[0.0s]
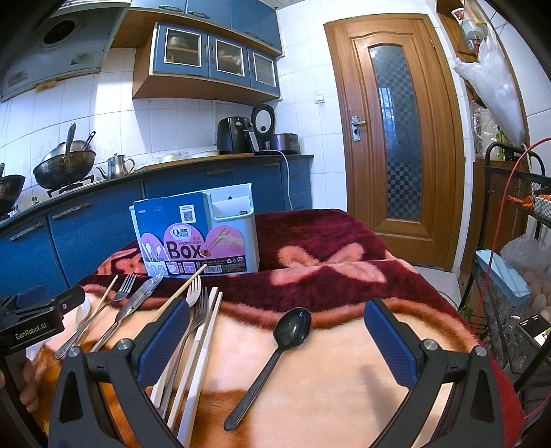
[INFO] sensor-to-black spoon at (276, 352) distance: 0.143 m
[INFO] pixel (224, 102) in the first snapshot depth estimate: 1.366 m
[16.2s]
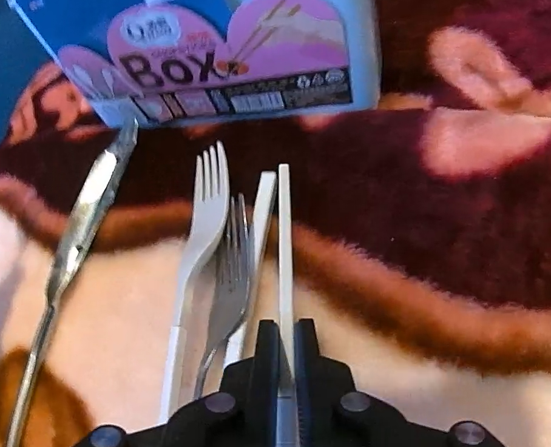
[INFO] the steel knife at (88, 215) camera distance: 0.182 m
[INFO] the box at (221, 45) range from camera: 0.150 m
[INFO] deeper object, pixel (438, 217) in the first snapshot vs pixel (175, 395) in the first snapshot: pixel (438, 217) in the first snapshot
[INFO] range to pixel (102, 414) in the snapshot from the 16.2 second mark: 0.134 m
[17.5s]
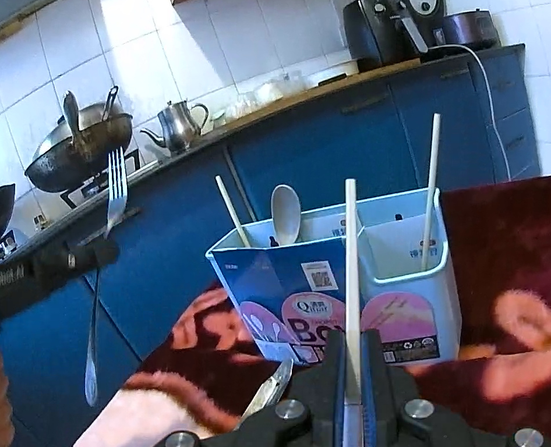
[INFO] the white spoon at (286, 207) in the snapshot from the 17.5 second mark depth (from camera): 0.295 m
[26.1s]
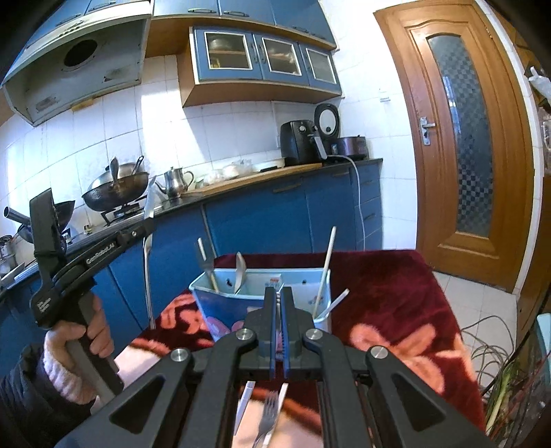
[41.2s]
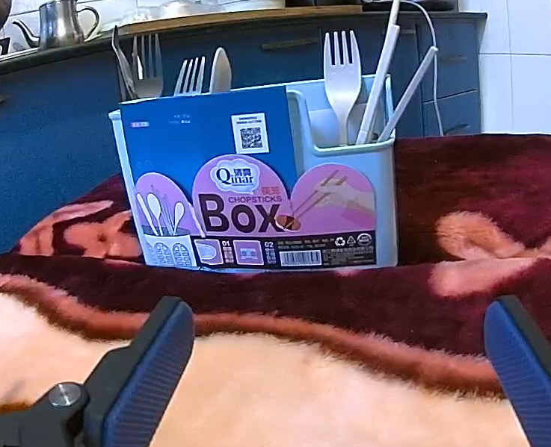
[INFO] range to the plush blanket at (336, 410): 0.174 m
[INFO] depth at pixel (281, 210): 0.277 m
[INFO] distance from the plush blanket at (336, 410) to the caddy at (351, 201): 0.133 m
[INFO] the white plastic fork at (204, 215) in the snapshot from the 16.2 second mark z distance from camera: 0.159 m
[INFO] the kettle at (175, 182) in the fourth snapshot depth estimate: 0.961 m
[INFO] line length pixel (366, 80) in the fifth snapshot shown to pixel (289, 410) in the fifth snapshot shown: 0.218 m
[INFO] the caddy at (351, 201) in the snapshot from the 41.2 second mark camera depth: 0.270 m
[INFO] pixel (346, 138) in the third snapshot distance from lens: 0.831 m
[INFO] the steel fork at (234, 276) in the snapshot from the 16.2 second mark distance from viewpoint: 0.141 m
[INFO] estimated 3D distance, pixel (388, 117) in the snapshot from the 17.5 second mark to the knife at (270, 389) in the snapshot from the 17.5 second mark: 0.793 m
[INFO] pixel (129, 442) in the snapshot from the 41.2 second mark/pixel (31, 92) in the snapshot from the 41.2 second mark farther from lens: pixel (31, 92) in the snapshot from the 41.2 second mark
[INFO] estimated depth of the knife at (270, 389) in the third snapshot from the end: 0.266 m
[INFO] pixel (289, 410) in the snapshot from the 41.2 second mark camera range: 0.178 m
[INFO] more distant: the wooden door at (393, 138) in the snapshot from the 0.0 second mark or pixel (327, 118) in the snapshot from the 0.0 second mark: pixel (327, 118) in the snapshot from the 0.0 second mark
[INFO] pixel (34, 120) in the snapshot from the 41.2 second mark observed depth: 0.628 m
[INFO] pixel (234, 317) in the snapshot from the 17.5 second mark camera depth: 0.422 m
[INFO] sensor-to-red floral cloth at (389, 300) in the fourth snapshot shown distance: 0.324 m
